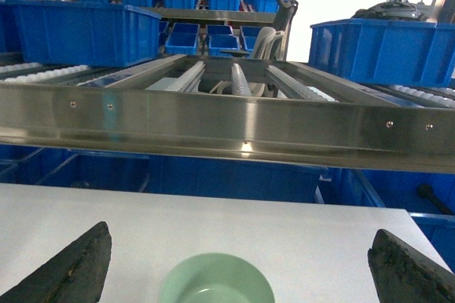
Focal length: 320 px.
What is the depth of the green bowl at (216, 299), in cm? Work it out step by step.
Real size ≈ 12.3 cm
Opposite edges: (158, 299), (273, 299)
Size in pixels = 273 − 158 = 115 px
Distance from the camera = focal length × real size ÷ size in pixels = 320 × 12.3 ÷ 115 = 34.2 cm
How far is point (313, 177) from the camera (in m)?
0.829
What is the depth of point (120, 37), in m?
0.893
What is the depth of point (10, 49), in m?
0.969
